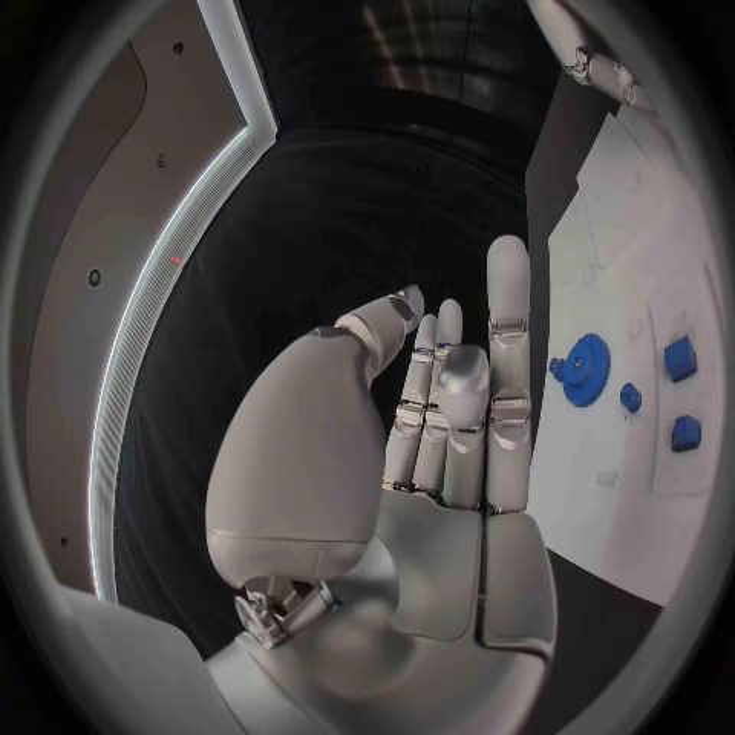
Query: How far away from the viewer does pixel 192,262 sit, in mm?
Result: 854mm
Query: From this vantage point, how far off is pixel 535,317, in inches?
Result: 12in
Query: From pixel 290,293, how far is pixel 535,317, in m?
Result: 0.69m
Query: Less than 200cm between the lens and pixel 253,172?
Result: yes
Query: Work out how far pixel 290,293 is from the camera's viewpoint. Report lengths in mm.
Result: 670mm
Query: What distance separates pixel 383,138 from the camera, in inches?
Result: 30in
